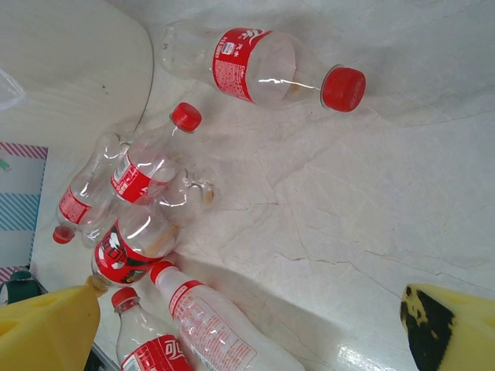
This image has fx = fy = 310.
After spinning the image a full circle, would the red cap at x=344, y=85 lie left or right of centre? Answer: Right
After turning the printed photo 180 degrees, which side of the white-labelled bottle at x=215, y=330 is the red cap at x=344, y=85 on, left or right? Answer: Left
